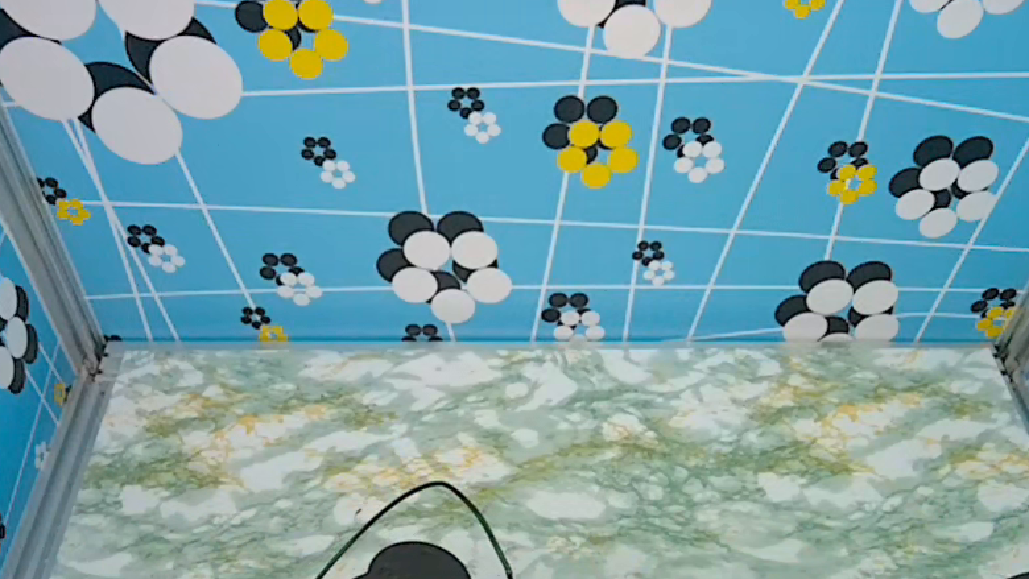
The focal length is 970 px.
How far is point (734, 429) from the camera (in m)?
1.143
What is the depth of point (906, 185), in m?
1.085
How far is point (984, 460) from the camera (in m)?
1.107
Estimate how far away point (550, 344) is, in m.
1.256
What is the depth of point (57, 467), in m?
1.165
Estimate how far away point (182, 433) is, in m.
1.143
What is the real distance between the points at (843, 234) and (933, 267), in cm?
12.7
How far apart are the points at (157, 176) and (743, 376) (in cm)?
72.2
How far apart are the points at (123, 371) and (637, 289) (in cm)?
64.8
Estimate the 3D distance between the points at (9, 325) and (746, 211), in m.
0.844
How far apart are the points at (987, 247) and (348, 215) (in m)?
0.743
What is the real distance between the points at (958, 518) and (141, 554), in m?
0.885
